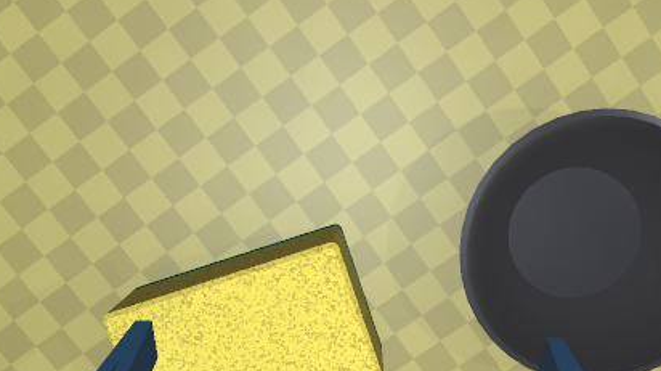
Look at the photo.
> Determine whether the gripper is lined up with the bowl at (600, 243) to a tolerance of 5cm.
no
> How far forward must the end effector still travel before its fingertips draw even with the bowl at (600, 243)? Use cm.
approx. 14.0cm
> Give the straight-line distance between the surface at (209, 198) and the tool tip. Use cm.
approx. 17.3cm
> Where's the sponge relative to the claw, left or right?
left
